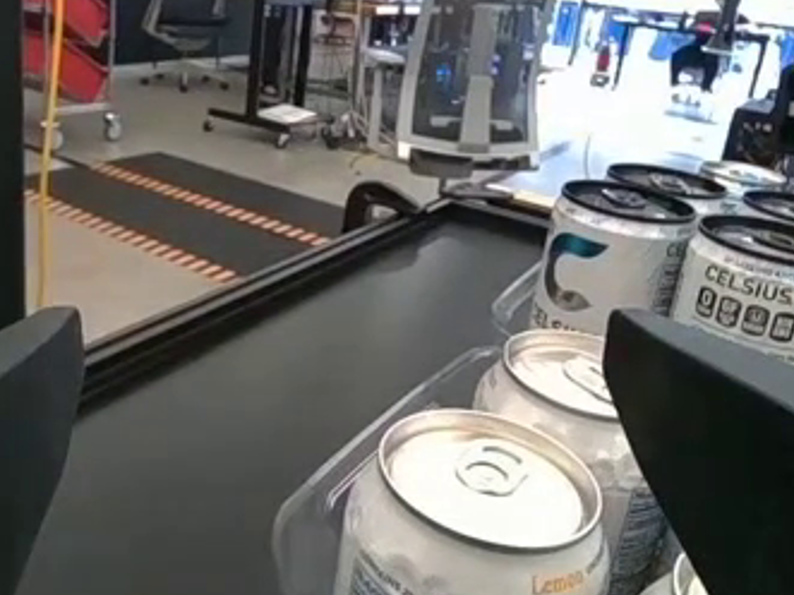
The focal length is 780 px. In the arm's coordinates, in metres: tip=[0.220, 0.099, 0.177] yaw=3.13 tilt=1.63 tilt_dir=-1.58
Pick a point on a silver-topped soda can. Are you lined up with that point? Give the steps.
Silver-topped soda can: pixel (471, 536)
Going straight down, the gripper lands: below the picture
Offset right in the picture: about 0.034 m
Offset up in the picture: about 0.038 m
Picture right, in the arm's axes = (cos(yaw), sin(yaw)) = (cos(3.13), sin(3.13)) = (-1.000, 0.012)
Picture up, in the arm's axes = (-sin(yaw), cos(yaw)) = (-0.012, -1.000)
Move = offset right * picture right + offset up * picture up = 0.034 * (-1.000, 0.012) + 0.038 * (-0.012, -1.000) = (-0.034, -0.038) m
New position = tip + move = (0.220, 0.099) + (-0.034, -0.038) = (0.186, 0.061) m
Distance to move = sqrt((-0.034)^2 + (-0.038)^2) = 0.051 m
Lined up (within 0.02 m)? 0.051 >= 0.02, so no
